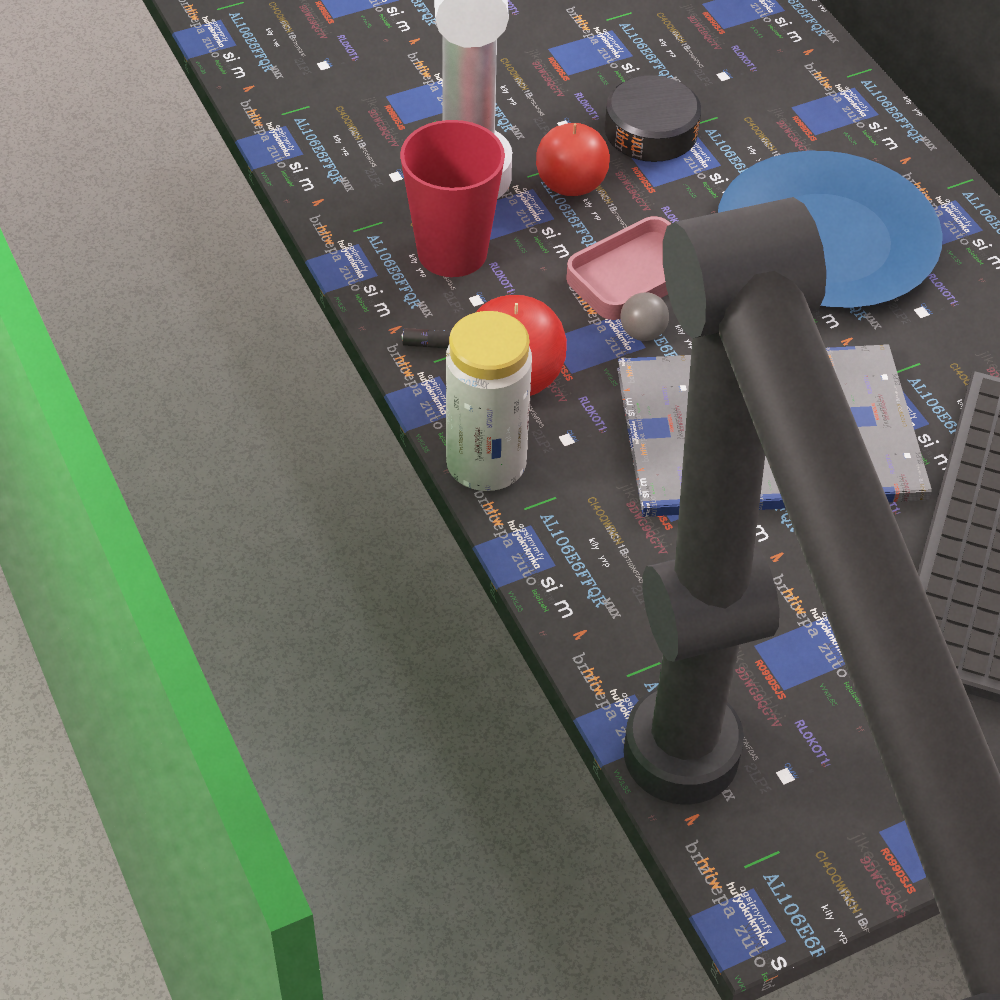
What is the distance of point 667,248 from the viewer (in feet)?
3.279

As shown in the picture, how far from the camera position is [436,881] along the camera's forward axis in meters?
2.097

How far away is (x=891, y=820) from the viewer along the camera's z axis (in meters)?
1.300

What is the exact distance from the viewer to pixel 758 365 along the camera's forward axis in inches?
37.32

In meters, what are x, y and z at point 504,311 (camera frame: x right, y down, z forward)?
(0.004, -0.147, 1.484)

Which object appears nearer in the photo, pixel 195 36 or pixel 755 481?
pixel 755 481

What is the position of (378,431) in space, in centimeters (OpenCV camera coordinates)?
(-15.9, -9.0, 249.6)

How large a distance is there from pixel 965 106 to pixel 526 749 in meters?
0.862

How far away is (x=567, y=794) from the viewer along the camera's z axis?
7.113 feet

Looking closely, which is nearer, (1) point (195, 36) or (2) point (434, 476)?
(2) point (434, 476)

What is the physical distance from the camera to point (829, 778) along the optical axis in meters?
1.319

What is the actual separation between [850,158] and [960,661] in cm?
53.1

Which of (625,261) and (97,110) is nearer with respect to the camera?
(625,261)

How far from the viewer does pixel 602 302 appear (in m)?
1.575

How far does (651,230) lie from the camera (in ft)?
5.399

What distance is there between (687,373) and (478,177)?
0.811 ft

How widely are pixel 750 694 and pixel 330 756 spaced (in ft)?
3.036
